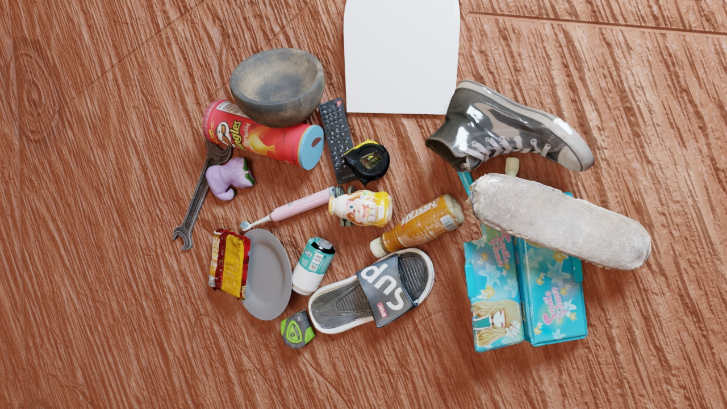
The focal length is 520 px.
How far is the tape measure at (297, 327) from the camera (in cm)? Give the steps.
Edges: (290, 316), (302, 347)
Actual size parallel to the image plane ≈ 6.4 cm
Size in pixels = √((302 - 290)² + (347 - 316)²) = 33 px
Distance from the camera = focal length × actual size / size in pixels = 520 × 6.4 / 33 = 100.8 cm
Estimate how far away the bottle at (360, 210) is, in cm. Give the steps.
Edges: (328, 206), (392, 209)
Actual size parallel to the image plane ≈ 11.2 cm
Size in pixels = √((392 - 328)² + (209 - 206)²) = 64 px
Distance from the camera = focal length × actual size / size in pixels = 520 × 11.2 / 64 = 91.0 cm
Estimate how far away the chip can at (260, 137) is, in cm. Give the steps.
Edges: (202, 116), (322, 150)
Actual size parallel to the image plane ≈ 23.0 cm
Size in pixels = √((322 - 202)² + (150 - 116)²) = 125 px
Distance from the camera = focal length × actual size / size in pixels = 520 × 23.0 / 125 = 95.7 cm
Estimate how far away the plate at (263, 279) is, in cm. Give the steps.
Edges: (266, 229), (262, 320)
Actual size parallel to the image plane ≈ 17.6 cm
Size in pixels = √((266 - 262)² + (320 - 229)²) = 91 px
Distance from the camera = focal length × actual size / size in pixels = 520 × 17.6 / 91 = 100.6 cm
